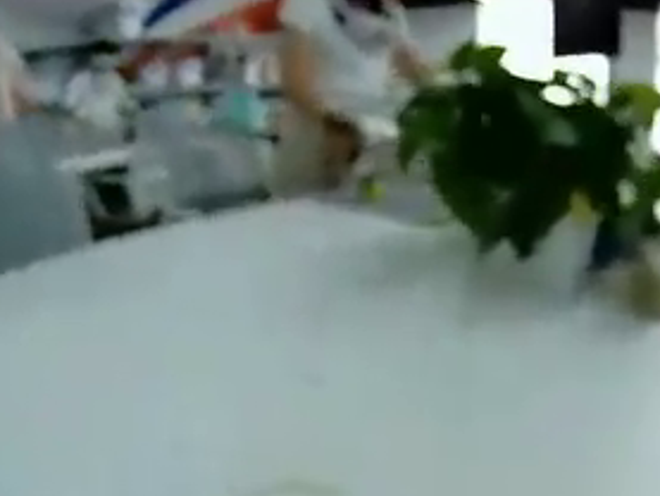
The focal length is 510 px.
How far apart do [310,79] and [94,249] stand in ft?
2.155

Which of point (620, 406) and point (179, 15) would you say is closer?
point (620, 406)

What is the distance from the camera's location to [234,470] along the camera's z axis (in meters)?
0.288

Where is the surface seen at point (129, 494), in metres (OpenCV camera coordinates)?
(-0.122, 0.143, 0.261)

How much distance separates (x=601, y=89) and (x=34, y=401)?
0.668 metres

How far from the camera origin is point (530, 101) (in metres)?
0.478

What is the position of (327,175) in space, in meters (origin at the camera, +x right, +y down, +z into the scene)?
(-0.005, -0.180, 1.245)

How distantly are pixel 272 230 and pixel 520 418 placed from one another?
602 mm

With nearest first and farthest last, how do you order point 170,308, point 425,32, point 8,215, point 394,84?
1. point 170,308
2. point 8,215
3. point 394,84
4. point 425,32

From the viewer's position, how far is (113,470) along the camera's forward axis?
11.08 inches

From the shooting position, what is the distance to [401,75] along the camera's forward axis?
4.178 ft

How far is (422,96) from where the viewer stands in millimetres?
602

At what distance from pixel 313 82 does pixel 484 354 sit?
92.0 centimetres

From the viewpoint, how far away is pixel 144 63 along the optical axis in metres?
4.558

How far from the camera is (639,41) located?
13.754ft

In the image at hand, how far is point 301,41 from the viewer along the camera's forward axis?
118.1 cm

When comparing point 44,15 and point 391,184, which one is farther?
point 44,15

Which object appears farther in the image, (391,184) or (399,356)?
(391,184)

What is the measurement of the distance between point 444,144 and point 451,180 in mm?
43

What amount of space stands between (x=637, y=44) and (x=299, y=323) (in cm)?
536.3

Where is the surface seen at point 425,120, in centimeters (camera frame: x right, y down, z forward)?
(11.2, -15.5, 58.9)

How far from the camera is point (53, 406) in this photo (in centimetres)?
35.2

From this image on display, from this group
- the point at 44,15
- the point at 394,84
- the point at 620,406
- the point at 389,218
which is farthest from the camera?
the point at 44,15
